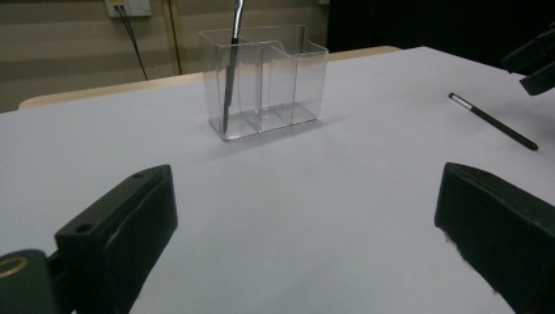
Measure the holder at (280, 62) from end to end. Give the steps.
True span ≈ 12.9 cm
Endpoints: (206, 86), (323, 74)
Apparent span = √((323 − 206)² + (86 − 74)²) = 118 px
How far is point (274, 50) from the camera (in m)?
0.27
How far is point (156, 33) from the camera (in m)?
1.34
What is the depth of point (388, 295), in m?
0.17
